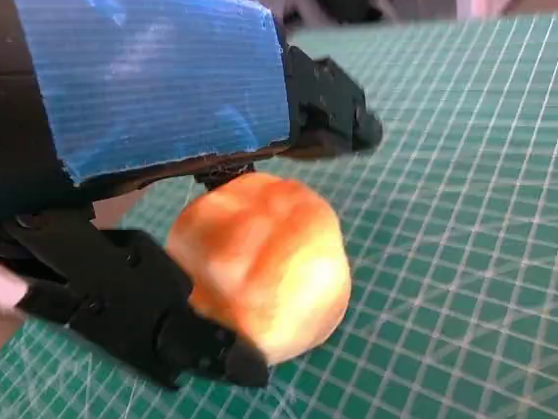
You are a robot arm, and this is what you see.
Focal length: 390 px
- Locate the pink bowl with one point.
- No pink bowl in view, so I can't say.
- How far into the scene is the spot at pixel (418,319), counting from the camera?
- 13.7 cm
